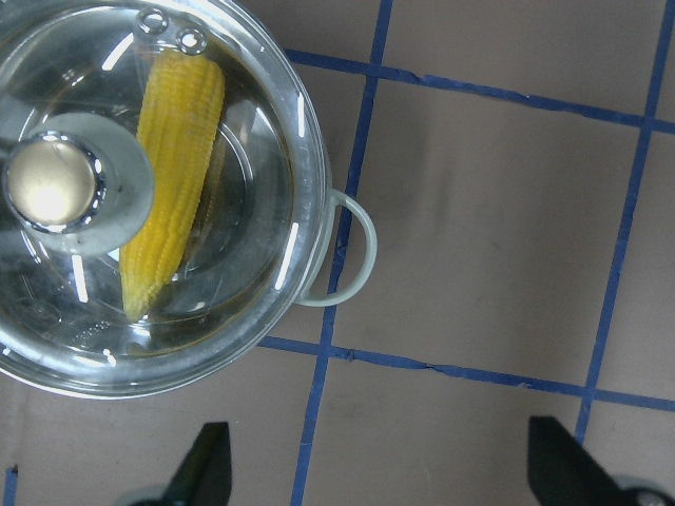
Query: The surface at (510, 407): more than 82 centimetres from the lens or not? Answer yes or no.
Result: No
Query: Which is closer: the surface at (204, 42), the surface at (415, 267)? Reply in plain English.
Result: The surface at (204, 42), it seems.
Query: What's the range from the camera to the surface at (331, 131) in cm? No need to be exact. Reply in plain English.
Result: Roughly 40 centimetres.
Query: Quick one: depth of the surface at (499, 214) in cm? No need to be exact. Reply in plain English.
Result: Approximately 41 centimetres.
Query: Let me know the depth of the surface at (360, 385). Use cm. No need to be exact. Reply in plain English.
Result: I'd estimate 42 centimetres.
